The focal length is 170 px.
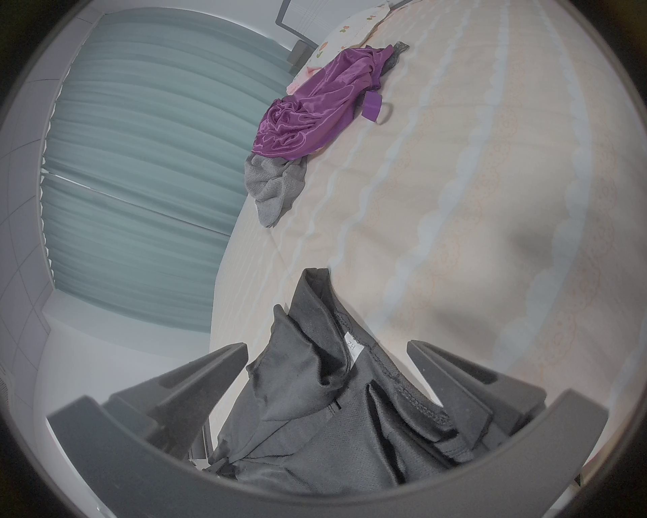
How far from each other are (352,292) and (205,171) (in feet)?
5.39

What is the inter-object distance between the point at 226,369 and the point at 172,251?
2.04 metres

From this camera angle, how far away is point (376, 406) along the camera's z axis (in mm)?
93

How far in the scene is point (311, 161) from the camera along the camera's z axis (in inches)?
12.50

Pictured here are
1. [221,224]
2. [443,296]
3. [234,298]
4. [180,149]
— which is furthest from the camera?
[221,224]

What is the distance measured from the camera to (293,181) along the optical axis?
11.74 inches

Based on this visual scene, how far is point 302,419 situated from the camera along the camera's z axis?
143 millimetres

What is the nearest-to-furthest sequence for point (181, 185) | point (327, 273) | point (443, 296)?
point (443, 296) < point (327, 273) < point (181, 185)

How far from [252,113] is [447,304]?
5.560 ft

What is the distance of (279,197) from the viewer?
31.4 cm

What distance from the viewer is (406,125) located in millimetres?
145

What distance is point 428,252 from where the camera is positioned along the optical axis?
106 mm

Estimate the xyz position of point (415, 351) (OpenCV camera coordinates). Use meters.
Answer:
(0.048, 0.048, 0.078)

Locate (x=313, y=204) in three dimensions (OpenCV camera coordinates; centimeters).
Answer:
(-1.4, -8.1, 25.4)

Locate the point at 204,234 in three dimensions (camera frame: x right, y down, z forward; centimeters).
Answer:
(-115.4, -23.9, 148.9)

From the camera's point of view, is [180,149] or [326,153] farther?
[180,149]

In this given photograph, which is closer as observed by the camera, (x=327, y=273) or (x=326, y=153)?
(x=327, y=273)

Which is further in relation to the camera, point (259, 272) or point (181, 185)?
point (181, 185)

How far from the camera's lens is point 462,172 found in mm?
95

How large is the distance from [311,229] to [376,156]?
4.88 inches

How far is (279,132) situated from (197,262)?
6.117 ft

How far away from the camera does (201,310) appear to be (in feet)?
6.57

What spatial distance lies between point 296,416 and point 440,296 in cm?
18.2
